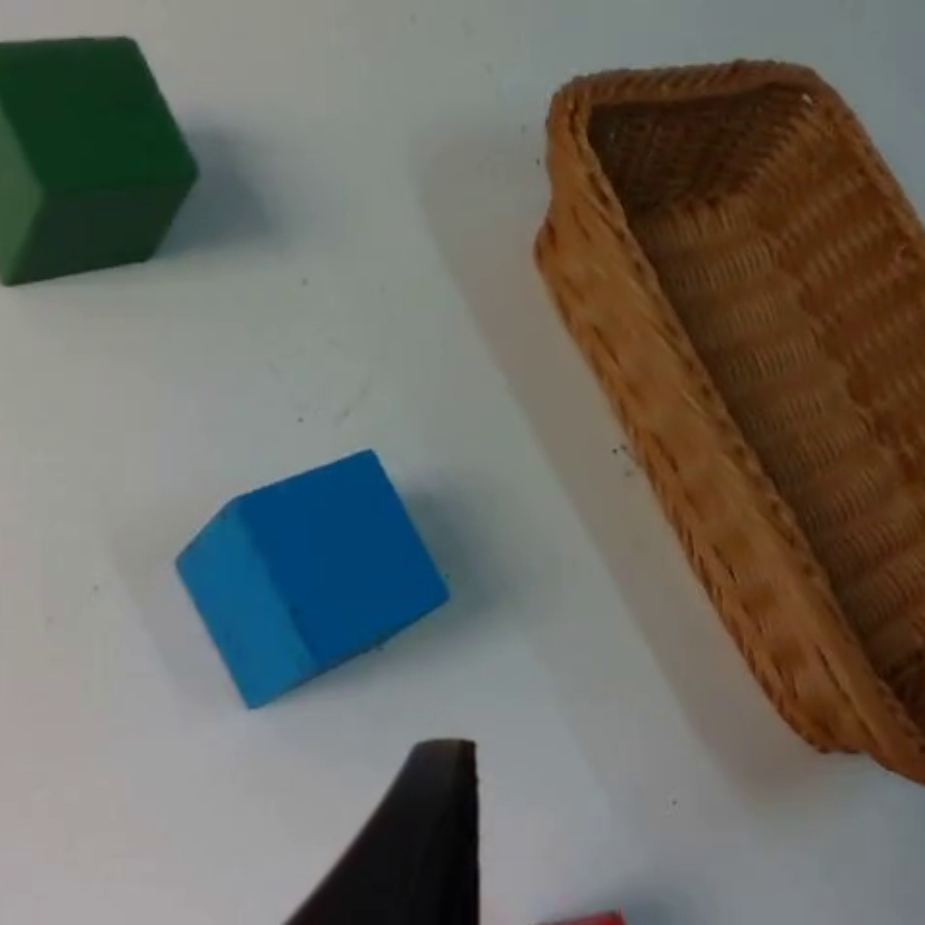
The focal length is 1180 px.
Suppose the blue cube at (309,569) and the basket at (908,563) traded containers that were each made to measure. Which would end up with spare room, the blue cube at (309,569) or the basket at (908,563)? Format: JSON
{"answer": "the blue cube"}
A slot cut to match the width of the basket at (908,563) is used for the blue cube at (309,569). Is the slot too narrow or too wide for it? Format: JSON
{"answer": "too wide"}
